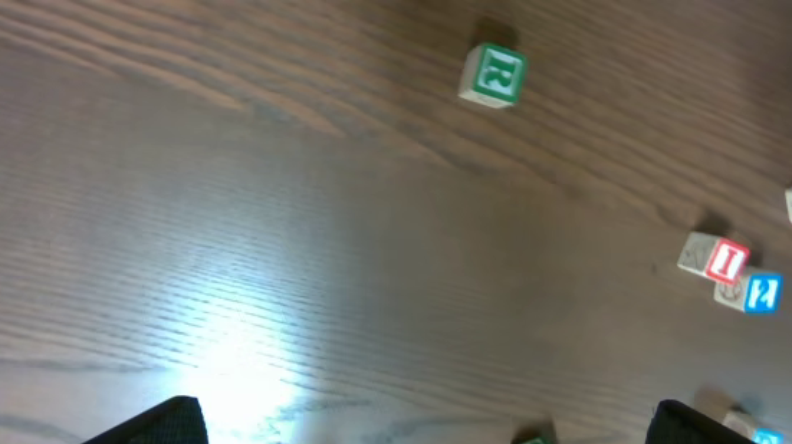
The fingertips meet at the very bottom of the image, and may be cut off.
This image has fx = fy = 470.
### Moving forward 20 in along where it's aimed, does the hand stay short of the blue-edged cube at pixel [752, 295]?
[A] No
[B] Yes
[A]

### So is the blue-edged cube at pixel [752, 295] left of the fingers, or right of them?
[A] left
[B] right
[B]

